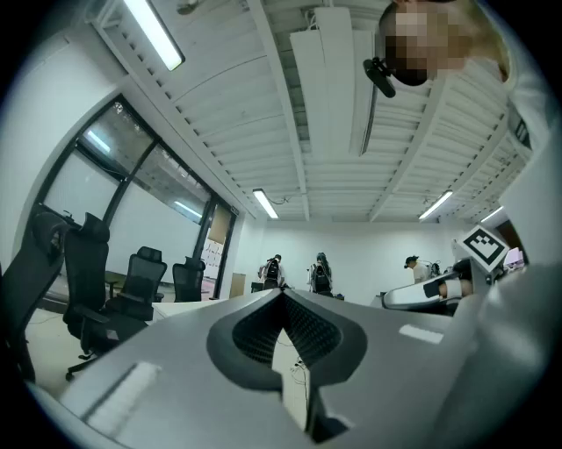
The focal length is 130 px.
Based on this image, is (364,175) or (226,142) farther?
(364,175)

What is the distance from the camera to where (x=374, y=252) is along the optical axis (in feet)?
9.914

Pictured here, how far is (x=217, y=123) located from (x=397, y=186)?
3.231m

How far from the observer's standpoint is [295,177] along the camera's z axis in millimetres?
2489

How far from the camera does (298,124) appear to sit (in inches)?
59.58

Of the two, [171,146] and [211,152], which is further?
[211,152]

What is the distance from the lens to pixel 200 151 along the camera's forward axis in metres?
1.880

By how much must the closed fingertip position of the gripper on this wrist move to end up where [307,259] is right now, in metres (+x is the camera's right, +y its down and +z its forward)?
(0.725, 0.898, 3.280)

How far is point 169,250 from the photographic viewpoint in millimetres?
1760

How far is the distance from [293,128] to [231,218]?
2.634m

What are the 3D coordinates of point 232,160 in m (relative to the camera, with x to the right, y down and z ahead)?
(-0.883, -1.174, 2.235)

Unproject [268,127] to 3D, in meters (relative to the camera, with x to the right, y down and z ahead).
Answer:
(-0.163, -1.331, 1.597)

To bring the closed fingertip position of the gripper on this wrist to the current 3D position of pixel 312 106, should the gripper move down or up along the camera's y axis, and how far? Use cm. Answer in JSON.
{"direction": "up", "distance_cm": 120.1}

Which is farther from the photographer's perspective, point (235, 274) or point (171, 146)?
point (235, 274)

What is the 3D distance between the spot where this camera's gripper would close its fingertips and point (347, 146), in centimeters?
180.8

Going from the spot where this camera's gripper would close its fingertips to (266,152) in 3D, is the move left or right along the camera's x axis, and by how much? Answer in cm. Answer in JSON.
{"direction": "left", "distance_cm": 23.0}

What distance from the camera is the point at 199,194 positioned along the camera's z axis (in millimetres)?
2409

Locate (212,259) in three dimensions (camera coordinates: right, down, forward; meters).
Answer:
(-1.506, 0.798, 2.695)

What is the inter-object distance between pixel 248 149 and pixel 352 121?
1566 millimetres

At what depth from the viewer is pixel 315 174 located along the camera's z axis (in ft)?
7.732

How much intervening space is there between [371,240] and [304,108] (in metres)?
3.423

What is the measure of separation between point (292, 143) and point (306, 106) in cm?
57.4

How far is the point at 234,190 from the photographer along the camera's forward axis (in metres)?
2.914

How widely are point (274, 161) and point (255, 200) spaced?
4.982 feet

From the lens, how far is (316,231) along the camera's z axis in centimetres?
362.0

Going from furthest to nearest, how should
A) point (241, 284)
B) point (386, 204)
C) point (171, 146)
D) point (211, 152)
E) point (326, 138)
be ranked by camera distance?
point (241, 284), point (386, 204), point (211, 152), point (171, 146), point (326, 138)

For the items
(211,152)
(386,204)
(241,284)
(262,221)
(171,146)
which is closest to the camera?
(171,146)
